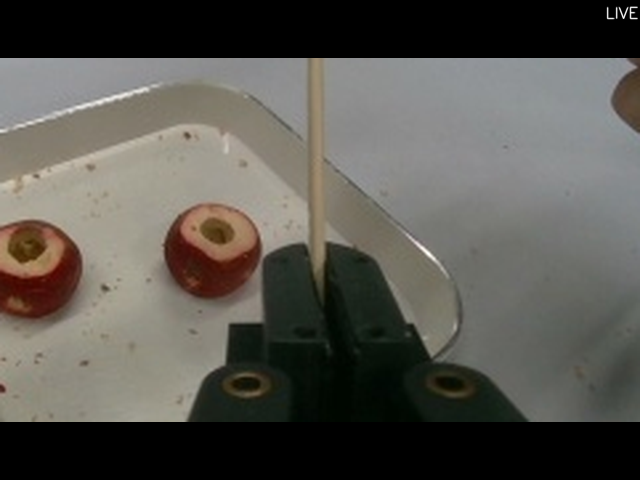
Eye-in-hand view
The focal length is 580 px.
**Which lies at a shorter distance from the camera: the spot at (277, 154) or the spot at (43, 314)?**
The spot at (43, 314).

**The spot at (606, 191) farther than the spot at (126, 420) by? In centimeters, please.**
Around 15.8 cm.

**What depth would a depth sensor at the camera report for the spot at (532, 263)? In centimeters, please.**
Around 25.5 cm.

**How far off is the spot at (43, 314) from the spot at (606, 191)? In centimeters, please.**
Around 27.3 cm.

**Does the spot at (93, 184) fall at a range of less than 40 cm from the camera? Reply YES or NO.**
YES.

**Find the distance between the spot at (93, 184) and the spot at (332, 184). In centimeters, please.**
Around 9.0 cm.

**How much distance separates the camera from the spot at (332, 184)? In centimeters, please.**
Around 22.5 cm.

